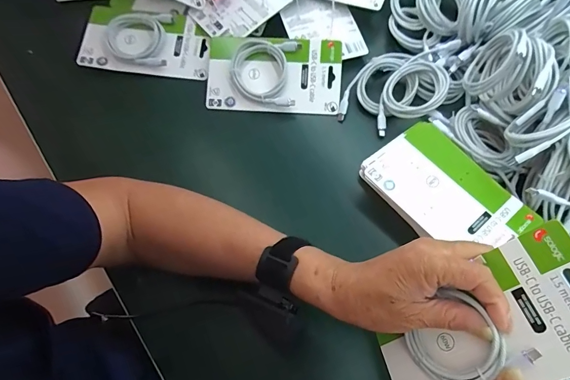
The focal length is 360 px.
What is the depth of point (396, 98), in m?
0.450
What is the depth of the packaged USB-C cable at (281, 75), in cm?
48.2
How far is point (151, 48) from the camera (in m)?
0.494
